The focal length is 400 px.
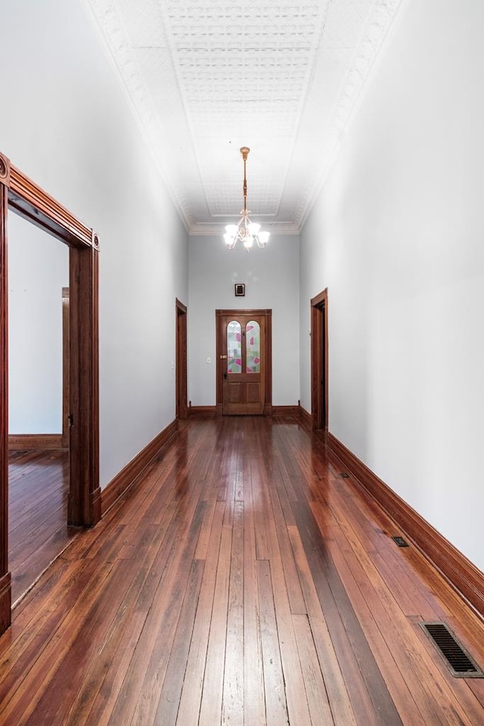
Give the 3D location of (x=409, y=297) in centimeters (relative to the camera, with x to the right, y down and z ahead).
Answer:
(118, -46, 281)

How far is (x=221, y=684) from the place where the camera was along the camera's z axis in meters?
1.56

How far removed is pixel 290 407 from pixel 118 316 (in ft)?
17.2

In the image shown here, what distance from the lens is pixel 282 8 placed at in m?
2.95

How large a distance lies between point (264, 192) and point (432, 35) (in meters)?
4.28

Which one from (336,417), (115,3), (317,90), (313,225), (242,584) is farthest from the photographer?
(313,225)

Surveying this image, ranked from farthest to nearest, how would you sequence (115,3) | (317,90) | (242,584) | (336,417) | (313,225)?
1. (313,225)
2. (336,417)
3. (317,90)
4. (115,3)
5. (242,584)

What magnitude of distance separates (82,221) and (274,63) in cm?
228

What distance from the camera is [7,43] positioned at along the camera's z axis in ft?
6.19

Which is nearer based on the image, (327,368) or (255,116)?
(255,116)

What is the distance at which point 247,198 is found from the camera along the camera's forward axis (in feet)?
22.3

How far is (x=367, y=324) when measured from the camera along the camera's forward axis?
3.77 meters

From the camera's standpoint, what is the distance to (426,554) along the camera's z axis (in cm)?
250

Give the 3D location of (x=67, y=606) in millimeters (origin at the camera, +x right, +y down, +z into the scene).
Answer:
(-890, 1246, 2031)

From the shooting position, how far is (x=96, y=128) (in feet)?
10.0

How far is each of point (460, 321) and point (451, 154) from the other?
94cm

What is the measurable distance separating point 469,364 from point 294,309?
20.4ft

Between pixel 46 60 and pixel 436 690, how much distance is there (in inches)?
141

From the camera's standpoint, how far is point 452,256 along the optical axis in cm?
223

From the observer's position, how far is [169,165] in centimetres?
539

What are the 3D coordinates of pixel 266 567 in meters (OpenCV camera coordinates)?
(0.15, 1.24, 2.41)

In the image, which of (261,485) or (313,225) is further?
(313,225)
